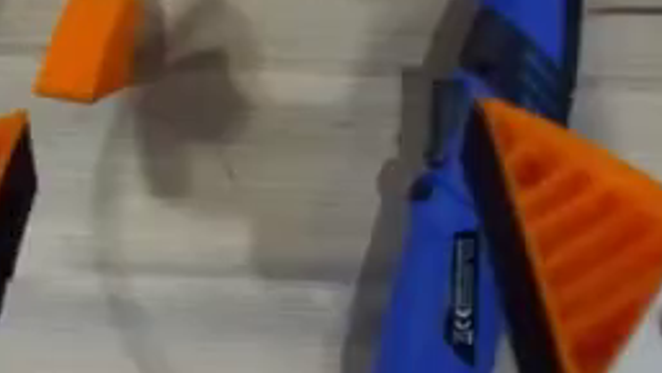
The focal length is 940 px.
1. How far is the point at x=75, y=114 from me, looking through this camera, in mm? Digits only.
388
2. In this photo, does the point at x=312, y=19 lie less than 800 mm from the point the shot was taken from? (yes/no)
yes
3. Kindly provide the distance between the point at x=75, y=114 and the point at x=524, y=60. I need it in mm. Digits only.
183
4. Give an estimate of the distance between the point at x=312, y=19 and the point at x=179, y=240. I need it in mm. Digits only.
110
